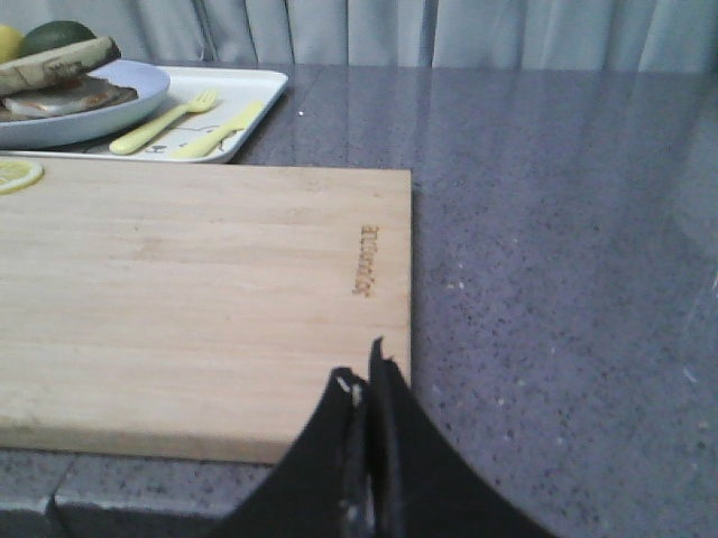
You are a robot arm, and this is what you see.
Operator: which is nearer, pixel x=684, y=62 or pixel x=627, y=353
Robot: pixel x=627, y=353
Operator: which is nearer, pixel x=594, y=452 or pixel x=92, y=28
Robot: pixel x=594, y=452
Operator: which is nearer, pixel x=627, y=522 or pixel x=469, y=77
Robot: pixel x=627, y=522
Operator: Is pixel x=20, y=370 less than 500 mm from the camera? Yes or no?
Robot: Yes
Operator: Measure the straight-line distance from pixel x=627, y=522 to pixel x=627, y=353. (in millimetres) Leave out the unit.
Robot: 90
